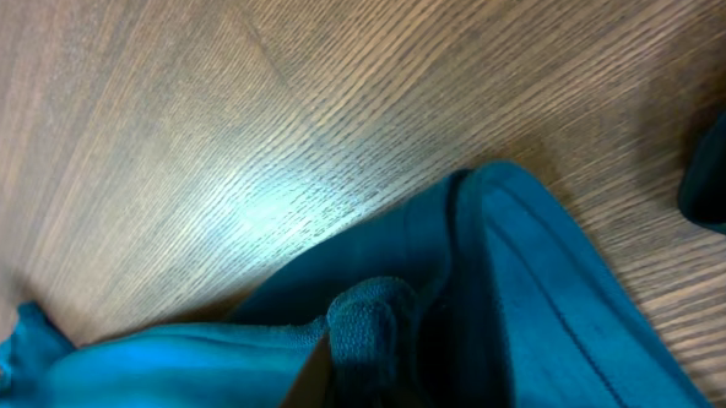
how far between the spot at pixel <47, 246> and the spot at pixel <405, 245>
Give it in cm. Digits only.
38.3
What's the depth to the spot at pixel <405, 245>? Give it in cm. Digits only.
18.1
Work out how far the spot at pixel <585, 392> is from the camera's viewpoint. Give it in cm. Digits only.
15.7
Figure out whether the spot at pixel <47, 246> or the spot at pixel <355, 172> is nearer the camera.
spot at pixel <355, 172>
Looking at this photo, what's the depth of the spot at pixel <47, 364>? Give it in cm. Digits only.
43.1
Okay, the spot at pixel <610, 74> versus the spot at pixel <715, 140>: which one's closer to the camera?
spot at pixel <715, 140>
